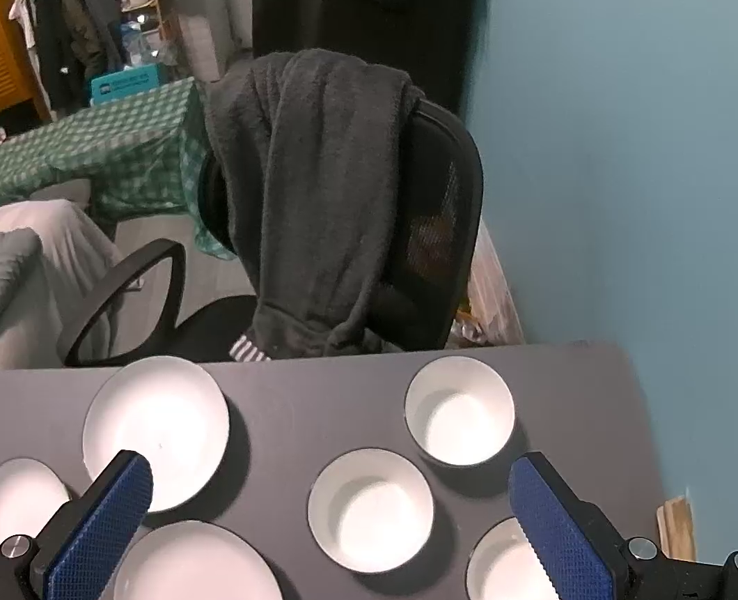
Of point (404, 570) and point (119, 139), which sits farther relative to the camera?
point (119, 139)

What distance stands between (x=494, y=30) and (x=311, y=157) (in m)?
0.535

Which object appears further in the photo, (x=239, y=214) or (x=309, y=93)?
(x=239, y=214)

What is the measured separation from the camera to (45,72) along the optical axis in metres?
1.373

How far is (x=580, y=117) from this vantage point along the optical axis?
0.518 meters

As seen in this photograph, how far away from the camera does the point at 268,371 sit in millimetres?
447

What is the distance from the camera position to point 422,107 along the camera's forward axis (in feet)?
1.418

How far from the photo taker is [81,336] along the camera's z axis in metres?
0.535

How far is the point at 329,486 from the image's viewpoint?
35.7 centimetres

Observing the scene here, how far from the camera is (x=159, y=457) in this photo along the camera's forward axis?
0.376 metres

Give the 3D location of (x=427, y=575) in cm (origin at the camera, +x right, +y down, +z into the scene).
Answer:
(5.9, 24.8, 33.2)

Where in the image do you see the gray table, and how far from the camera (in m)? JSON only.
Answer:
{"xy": [281, 422], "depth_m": 0.415}

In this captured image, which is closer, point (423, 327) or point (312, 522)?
point (312, 522)

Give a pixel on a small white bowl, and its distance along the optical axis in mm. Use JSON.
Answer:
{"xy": [514, 575], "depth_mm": 320}

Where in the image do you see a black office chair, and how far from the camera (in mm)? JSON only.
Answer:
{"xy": [441, 234], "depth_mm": 472}

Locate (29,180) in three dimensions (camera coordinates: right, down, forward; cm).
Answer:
(-124.8, -48.6, 119.3)

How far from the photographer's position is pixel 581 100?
1.652ft

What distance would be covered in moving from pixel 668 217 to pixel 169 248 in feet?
2.305

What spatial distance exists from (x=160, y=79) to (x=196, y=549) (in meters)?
1.899

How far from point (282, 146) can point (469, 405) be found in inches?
14.63

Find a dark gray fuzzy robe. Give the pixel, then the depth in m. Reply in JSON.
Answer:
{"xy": [309, 192], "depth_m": 0.534}
